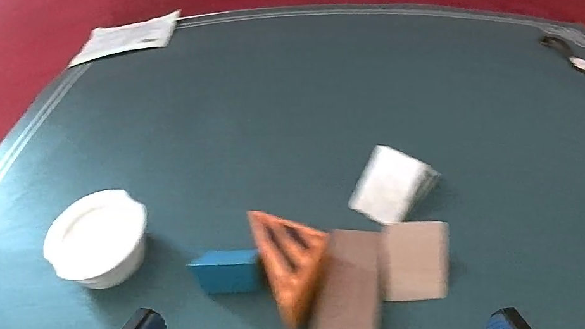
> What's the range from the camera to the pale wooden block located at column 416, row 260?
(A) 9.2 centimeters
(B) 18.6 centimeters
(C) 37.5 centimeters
B
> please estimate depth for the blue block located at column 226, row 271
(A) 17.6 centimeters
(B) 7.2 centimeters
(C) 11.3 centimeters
A
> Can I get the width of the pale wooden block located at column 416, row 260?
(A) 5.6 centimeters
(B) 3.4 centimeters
B
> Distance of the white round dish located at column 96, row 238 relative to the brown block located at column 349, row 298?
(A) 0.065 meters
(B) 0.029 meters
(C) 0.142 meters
C
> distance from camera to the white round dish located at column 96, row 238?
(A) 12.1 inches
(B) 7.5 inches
B
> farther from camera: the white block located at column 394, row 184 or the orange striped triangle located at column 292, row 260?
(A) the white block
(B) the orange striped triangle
A
